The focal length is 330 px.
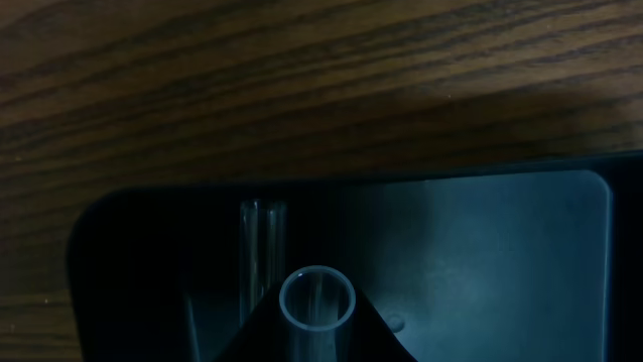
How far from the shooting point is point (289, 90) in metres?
0.125

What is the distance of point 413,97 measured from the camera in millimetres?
125

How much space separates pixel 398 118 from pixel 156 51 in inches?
3.80

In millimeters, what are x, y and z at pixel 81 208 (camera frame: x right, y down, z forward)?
(-99, 11, 131)

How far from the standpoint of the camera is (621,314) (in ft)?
0.426

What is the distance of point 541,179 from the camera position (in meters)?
0.126

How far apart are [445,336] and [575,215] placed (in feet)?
0.228

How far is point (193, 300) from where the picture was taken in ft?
0.435

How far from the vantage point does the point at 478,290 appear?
132 mm

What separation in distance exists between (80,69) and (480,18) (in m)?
0.154

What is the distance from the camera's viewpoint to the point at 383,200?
0.128 metres

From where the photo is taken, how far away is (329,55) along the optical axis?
0.123 m

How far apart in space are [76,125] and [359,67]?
114mm

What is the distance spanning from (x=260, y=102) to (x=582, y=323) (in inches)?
6.14

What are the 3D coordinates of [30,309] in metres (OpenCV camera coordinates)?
(-0.125, 0.055, 0.136)

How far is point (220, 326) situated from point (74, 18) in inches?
5.29

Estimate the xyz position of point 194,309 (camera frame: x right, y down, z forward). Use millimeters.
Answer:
(-53, 53, 133)

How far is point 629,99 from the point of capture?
0.124 meters
